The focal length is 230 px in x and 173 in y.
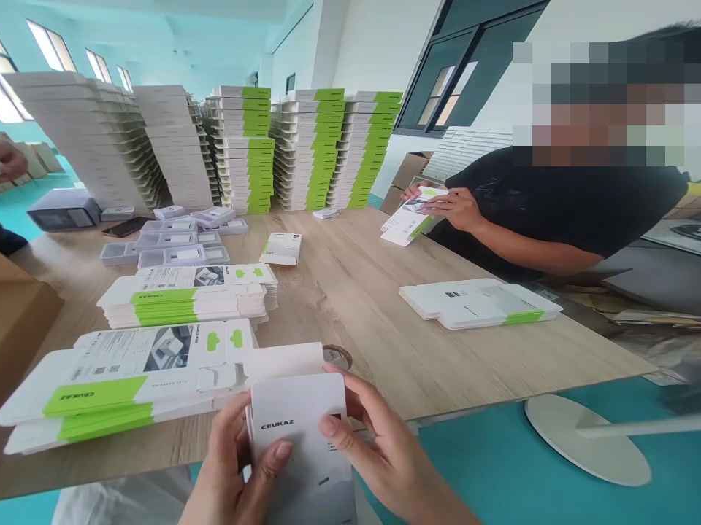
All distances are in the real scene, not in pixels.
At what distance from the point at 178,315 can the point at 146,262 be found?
22.5cm

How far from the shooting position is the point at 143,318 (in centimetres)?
25.4

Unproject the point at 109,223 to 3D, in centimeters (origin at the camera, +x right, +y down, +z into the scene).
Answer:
(-75.5, -17.0, 52.2)

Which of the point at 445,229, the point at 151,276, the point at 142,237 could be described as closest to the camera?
the point at 151,276

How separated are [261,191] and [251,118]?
0.901ft

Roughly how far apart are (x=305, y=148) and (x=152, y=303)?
29.65 inches

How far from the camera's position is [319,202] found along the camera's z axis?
0.913 meters

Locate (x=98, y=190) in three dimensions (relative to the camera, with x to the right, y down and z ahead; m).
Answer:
(-0.780, -0.309, 0.501)

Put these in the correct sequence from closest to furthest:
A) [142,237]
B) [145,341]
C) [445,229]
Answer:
[145,341] → [142,237] → [445,229]

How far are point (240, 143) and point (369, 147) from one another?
0.437m

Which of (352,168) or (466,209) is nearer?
(466,209)

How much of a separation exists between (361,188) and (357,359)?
818 millimetres

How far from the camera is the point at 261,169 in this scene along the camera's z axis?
678 mm

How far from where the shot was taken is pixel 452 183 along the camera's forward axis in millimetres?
1021

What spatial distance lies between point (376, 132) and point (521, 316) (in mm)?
766

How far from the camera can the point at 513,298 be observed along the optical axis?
58.8 cm

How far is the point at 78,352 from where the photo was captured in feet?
0.621

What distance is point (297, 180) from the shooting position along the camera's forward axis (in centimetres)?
79.6

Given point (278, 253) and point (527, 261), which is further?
point (527, 261)

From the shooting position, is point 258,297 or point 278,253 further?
point 278,253

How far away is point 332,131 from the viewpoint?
719 millimetres

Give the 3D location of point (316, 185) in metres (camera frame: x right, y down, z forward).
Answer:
(-0.123, -0.379, 0.843)

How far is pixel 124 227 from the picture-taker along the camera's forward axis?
64.4cm
